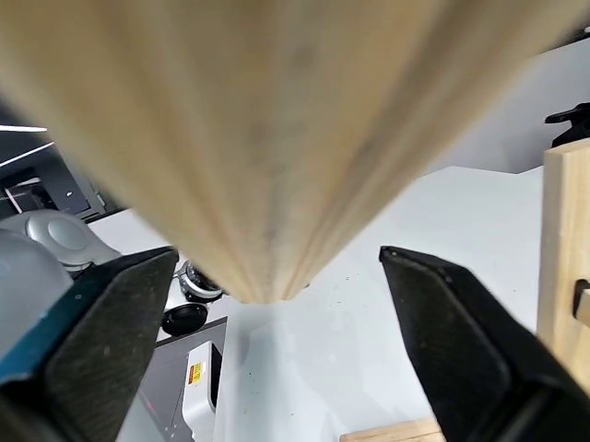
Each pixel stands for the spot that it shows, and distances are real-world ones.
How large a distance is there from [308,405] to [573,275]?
0.29m

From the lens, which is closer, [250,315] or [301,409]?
[301,409]

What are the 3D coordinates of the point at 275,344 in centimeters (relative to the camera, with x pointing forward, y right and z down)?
(45.5, -2.4, 17.5)

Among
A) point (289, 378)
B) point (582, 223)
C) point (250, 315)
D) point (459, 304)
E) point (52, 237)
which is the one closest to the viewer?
point (459, 304)

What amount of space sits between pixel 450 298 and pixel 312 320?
0.43 meters

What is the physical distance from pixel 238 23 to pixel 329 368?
39.3 centimetres

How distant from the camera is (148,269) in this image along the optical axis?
0.08 meters

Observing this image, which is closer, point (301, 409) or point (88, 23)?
point (88, 23)

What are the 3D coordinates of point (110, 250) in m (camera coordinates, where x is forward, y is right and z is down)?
(0.333, -0.213, 0.016)

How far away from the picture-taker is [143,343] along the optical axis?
0.08 metres

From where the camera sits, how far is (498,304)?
0.06 m

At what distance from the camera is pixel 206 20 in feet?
0.21

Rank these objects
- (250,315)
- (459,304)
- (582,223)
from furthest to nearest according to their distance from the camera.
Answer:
(250,315)
(582,223)
(459,304)

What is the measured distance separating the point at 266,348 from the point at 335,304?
0.451ft

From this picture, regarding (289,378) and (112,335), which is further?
(289,378)

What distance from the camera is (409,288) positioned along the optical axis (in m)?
0.08

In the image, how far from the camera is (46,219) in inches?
10.63

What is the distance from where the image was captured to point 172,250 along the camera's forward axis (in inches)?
3.83

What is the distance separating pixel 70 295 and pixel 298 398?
35.4cm

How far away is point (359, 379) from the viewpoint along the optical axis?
0.35m

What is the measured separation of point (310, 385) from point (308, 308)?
0.512 feet

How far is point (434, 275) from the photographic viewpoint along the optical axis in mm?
71

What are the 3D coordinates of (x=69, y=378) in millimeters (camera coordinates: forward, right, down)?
(52, -41, 26)
